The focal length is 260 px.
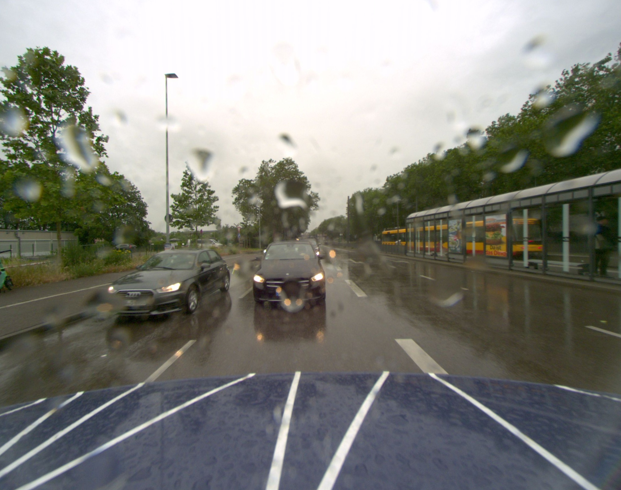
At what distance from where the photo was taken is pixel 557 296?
23.8 feet

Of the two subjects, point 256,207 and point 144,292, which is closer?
point 144,292

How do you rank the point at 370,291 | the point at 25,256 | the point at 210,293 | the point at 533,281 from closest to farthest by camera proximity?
1. the point at 210,293
2. the point at 370,291
3. the point at 533,281
4. the point at 25,256

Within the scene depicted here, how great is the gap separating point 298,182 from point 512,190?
33907 mm

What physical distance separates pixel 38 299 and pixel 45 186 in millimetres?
5969

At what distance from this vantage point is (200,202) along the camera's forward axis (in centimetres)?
2097

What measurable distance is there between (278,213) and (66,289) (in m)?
42.4

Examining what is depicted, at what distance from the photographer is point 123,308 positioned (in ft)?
15.9

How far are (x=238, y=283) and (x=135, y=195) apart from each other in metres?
54.4

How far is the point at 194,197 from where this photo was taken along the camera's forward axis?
2113 centimetres

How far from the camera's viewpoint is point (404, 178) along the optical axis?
57.1m

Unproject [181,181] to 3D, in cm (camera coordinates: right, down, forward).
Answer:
(-1062, -523, 2073)

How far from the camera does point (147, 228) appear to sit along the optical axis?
50753 millimetres

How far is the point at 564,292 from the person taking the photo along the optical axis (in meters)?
7.71

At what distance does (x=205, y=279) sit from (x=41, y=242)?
49.9 metres

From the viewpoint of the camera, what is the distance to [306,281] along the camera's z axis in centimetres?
612

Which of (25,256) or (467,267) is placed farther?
(25,256)

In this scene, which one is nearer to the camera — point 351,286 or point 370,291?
point 370,291

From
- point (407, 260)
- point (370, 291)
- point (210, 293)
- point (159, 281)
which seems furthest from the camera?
point (407, 260)

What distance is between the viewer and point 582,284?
8087 mm

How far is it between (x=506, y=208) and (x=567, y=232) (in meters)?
2.53

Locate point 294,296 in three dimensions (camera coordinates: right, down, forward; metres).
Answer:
(-0.39, 1.16, 5.94)

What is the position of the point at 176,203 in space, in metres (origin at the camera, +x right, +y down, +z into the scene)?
(-11.35, -3.48, 21.38)
